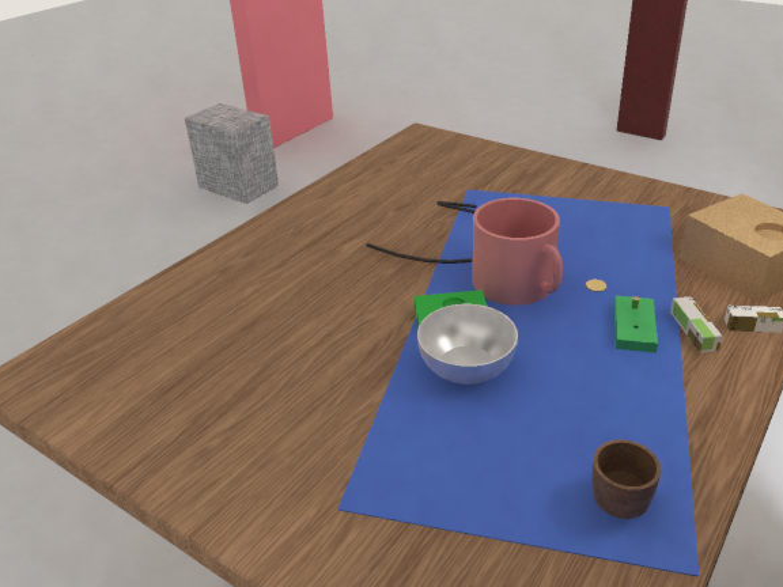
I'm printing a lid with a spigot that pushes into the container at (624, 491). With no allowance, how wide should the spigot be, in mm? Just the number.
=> 47
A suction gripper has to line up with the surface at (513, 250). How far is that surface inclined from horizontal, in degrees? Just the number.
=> 90
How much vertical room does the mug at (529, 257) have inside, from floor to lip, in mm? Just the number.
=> 84
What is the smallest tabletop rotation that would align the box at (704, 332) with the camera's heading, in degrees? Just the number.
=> 5
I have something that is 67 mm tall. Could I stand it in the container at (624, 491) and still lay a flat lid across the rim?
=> No.
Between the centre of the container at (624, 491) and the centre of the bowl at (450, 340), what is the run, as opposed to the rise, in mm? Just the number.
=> 213
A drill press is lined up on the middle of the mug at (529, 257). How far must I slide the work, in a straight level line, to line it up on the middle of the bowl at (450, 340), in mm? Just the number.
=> 168
